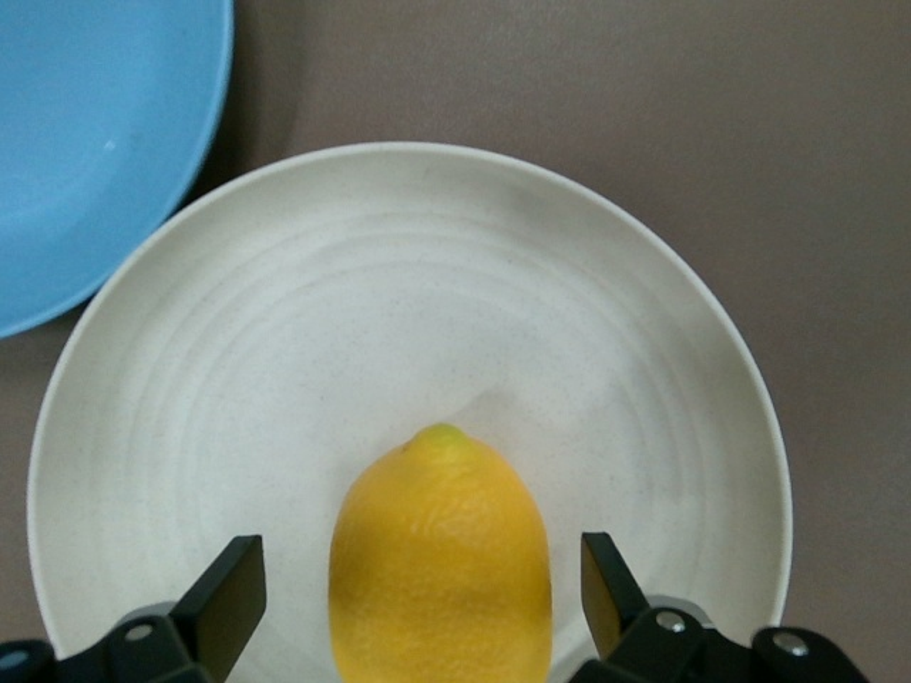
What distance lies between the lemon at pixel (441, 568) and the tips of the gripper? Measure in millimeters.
34 millimeters in a straight line.
